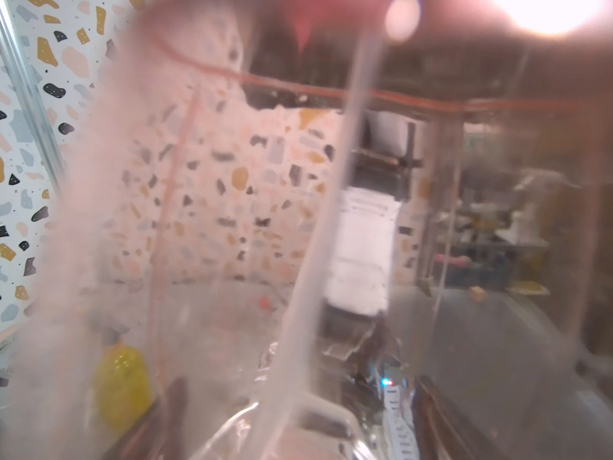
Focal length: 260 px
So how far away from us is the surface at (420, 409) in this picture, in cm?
8.1

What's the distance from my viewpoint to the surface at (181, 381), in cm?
9.2

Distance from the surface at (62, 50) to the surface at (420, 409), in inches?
34.8

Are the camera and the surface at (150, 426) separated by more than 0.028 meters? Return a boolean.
true

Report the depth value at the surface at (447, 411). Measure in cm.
7.5

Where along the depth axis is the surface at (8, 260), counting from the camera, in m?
0.590

